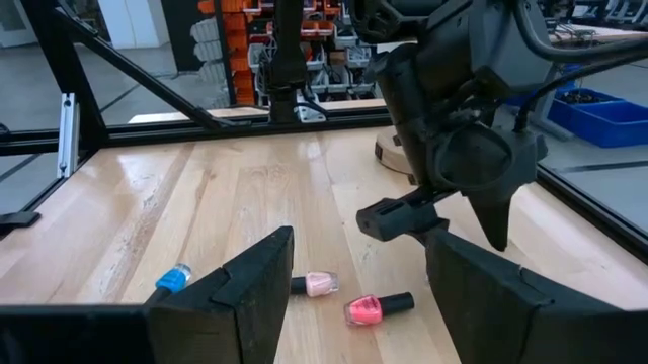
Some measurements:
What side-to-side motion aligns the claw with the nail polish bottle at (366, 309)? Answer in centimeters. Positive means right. 2.4
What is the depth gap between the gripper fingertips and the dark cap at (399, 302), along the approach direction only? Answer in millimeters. 139
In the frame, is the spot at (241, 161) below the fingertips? no
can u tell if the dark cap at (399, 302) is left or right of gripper right
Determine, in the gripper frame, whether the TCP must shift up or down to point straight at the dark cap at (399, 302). down
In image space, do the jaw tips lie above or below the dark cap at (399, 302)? above
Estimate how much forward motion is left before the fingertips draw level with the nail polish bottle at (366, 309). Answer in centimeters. 13.1
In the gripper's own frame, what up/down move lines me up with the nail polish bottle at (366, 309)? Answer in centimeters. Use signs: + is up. -14.7
